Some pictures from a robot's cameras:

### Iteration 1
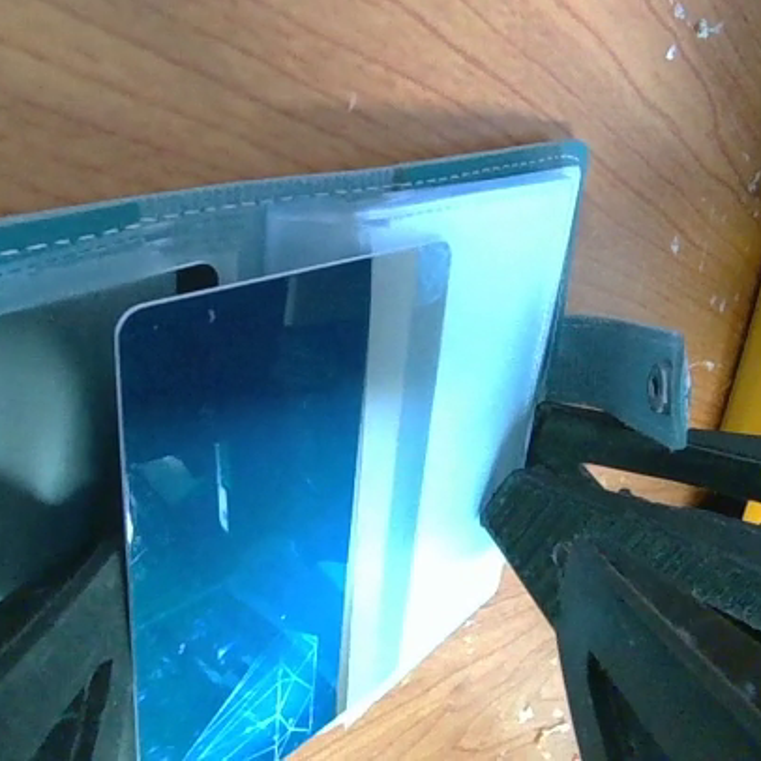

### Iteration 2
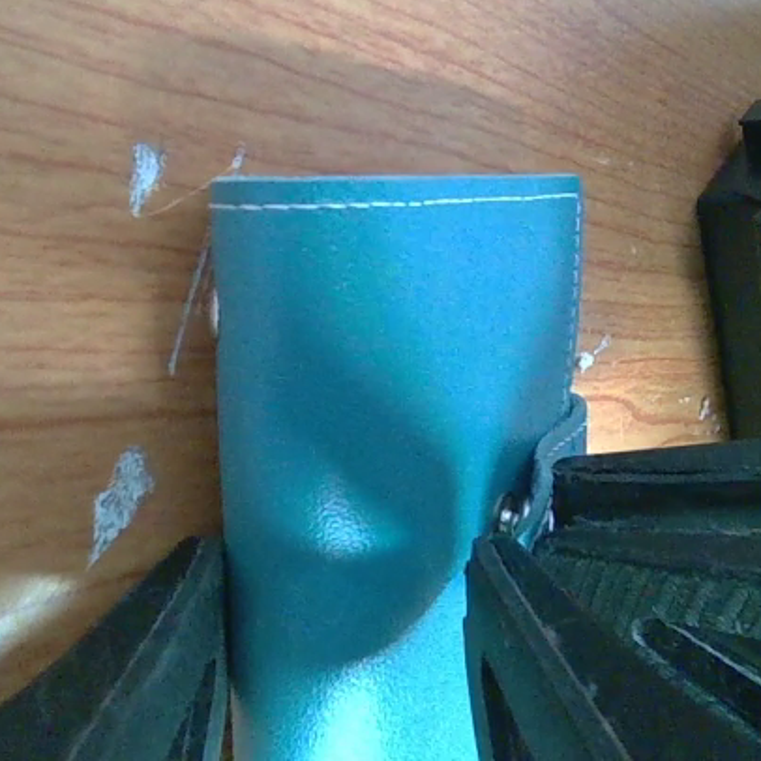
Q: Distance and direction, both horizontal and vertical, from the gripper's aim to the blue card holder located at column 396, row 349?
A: 0.6 cm right / 3.3 cm up
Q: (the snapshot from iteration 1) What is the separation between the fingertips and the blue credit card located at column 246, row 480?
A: 1.8 cm
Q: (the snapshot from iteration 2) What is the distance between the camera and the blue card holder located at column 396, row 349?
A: 8.4 cm
